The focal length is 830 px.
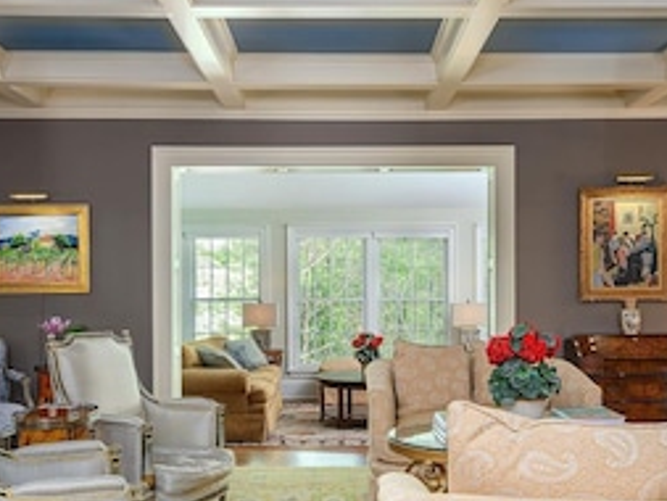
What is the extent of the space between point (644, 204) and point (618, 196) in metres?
0.22

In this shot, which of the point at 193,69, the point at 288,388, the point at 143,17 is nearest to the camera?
the point at 143,17

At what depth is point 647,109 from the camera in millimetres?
6753

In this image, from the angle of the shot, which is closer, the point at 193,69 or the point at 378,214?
the point at 193,69

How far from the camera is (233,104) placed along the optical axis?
21.6 ft

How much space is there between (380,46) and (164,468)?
329 centimetres

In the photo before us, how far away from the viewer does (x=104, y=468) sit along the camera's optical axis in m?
3.16

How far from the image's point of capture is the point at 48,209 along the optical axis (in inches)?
268

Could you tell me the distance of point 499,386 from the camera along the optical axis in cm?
362

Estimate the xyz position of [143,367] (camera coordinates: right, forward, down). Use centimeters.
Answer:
(-153, 672, 97)

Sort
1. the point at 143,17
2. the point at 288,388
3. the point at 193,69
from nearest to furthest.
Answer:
the point at 143,17 < the point at 193,69 < the point at 288,388

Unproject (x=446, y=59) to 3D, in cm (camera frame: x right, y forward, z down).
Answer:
(73, 546, -119)

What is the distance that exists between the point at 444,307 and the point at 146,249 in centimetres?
497

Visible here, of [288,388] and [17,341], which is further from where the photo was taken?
[288,388]

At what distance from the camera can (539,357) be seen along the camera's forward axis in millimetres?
3555

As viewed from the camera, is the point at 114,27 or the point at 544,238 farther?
the point at 544,238

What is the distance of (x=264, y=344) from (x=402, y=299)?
186cm

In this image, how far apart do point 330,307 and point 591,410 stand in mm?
6647

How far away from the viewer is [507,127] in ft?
22.4

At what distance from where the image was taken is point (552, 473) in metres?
1.61

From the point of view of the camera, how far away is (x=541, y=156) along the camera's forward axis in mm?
6793

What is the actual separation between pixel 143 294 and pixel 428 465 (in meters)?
3.56

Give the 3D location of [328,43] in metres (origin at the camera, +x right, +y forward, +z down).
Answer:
(-0.03, 5.81, -1.36)
